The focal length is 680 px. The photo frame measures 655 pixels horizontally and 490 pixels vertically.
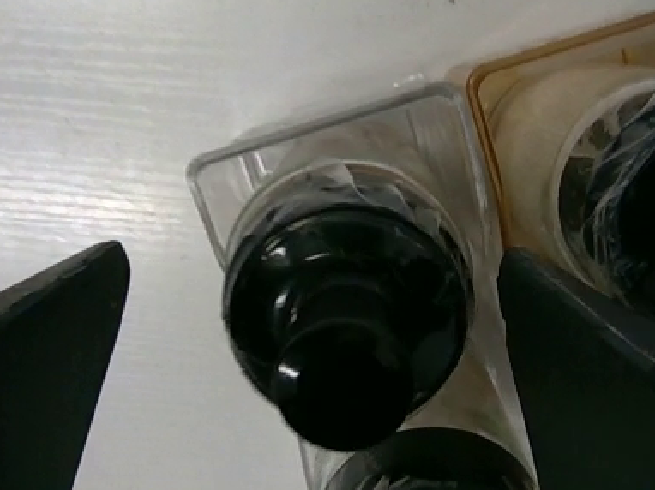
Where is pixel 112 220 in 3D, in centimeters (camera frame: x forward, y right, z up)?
(25.9, -8.2, 1.0)

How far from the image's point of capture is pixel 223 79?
24.3 cm

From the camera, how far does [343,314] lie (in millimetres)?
120

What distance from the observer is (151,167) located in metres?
0.25

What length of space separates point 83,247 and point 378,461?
149 millimetres

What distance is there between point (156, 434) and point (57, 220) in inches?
3.83

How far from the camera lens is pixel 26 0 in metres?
0.23

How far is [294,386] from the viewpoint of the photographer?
11.8 centimetres

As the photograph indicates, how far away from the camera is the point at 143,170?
253 millimetres

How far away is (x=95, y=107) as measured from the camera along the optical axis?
0.25m

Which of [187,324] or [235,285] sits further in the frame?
[187,324]

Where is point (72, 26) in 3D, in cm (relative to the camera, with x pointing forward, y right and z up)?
(23.7, -9.2, 7.9)

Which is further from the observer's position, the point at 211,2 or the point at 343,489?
the point at 211,2

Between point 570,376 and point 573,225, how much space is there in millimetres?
60

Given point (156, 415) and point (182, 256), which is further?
point (156, 415)

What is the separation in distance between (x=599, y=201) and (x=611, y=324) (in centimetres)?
5.4

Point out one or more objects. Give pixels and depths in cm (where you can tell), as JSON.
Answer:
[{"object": "clear tray", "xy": [222, 175]}, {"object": "black-capped bottle", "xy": [347, 304], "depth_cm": 12.3}]

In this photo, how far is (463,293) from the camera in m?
0.15
